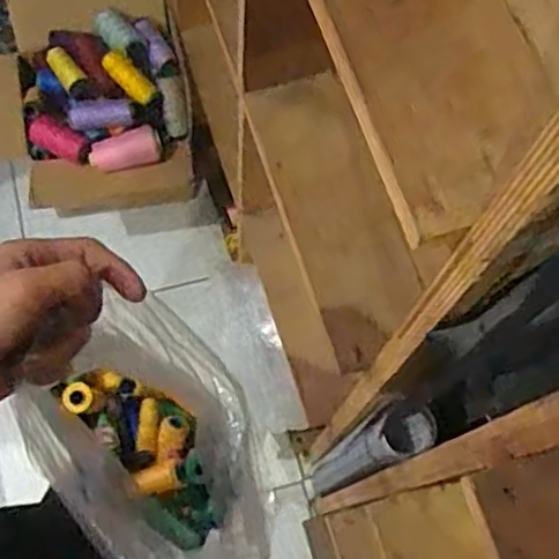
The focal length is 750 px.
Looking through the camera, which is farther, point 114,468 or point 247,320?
point 247,320

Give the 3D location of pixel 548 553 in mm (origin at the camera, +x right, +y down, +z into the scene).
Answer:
(139, 142, 401)

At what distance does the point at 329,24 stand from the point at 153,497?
412 millimetres

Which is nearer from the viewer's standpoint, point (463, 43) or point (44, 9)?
point (463, 43)

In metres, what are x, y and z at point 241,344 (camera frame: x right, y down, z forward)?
(-0.058, 0.100, 1.156)

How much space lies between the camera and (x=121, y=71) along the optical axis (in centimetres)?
120.1

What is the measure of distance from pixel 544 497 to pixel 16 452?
41.38 inches

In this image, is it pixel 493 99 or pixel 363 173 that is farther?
pixel 363 173

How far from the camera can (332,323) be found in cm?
72.0

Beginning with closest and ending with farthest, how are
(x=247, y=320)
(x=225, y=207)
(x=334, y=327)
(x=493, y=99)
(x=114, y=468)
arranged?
(x=493, y=99) → (x=114, y=468) → (x=334, y=327) → (x=247, y=320) → (x=225, y=207)

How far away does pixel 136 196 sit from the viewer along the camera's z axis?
4.065 ft

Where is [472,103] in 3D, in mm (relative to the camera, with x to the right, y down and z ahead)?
(110, -101, 430)

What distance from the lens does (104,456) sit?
64.1 centimetres

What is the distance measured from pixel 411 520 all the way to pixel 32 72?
1028mm

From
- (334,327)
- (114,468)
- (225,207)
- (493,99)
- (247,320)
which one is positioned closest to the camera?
(493,99)

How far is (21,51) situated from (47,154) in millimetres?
225

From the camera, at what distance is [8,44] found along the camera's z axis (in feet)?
4.311

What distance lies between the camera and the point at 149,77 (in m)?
1.208

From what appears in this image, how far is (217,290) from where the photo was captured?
122.6 cm

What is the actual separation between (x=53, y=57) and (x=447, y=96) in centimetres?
100.1

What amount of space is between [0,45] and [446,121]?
1120 millimetres

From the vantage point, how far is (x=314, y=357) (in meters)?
0.958

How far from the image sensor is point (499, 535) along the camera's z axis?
40.6cm
